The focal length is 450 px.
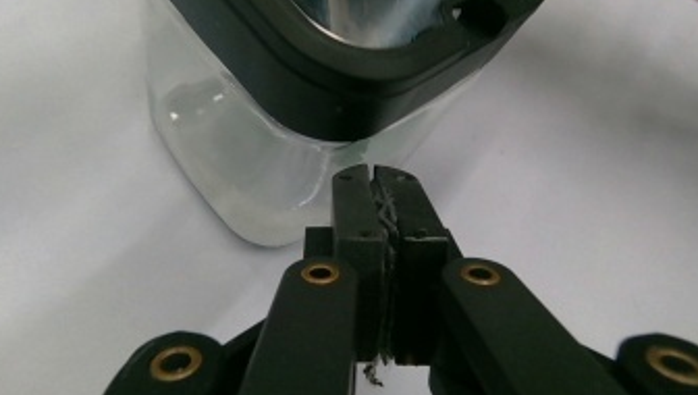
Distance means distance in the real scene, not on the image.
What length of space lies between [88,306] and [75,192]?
0.117 feet

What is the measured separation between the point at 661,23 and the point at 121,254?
0.342 meters

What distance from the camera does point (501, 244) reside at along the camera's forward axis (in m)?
0.176

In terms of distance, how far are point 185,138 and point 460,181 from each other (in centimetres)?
10.6

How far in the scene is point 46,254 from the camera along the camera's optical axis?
12.2 cm

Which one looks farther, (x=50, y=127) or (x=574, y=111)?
(x=574, y=111)

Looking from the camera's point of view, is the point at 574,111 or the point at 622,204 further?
the point at 574,111

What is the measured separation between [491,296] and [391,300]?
0.065ft

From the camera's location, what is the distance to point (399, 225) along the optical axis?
0.084 m

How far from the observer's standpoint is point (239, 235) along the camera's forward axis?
0.143m

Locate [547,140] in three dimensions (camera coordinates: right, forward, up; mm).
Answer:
(91, 211, 26)

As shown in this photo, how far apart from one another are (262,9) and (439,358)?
0.233 feet

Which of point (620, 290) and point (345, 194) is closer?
point (345, 194)

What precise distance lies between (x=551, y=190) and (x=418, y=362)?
0.139 meters

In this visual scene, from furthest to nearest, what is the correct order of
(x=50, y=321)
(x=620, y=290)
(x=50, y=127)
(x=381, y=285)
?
1. (x=620, y=290)
2. (x=50, y=127)
3. (x=50, y=321)
4. (x=381, y=285)

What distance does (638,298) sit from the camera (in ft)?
0.609

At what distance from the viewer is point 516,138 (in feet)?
0.673

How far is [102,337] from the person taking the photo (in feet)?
0.386

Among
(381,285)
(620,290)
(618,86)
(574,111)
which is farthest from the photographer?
(618,86)

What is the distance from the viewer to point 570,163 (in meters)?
0.209

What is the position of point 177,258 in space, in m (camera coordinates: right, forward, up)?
(-0.052, 0.134, -0.018)

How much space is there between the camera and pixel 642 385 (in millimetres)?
56

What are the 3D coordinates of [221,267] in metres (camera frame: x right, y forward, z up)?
(-0.039, 0.137, -0.021)
